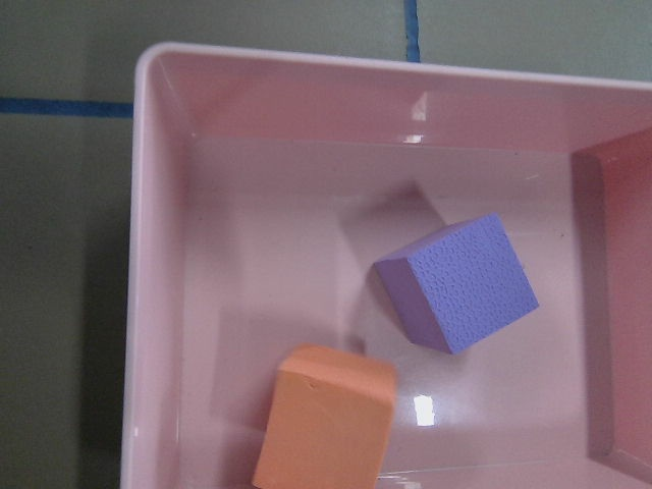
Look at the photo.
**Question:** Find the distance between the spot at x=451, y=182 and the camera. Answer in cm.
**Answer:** 33.6 cm.

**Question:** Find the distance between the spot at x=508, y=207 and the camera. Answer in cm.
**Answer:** 34.2 cm.

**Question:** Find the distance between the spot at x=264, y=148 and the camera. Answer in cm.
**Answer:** 31.4 cm.

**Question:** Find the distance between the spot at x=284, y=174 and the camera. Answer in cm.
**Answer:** 31.5 cm.

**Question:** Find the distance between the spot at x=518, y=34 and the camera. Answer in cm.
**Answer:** 35.6 cm.

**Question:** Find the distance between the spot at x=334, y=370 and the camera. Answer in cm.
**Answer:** 25.6 cm.

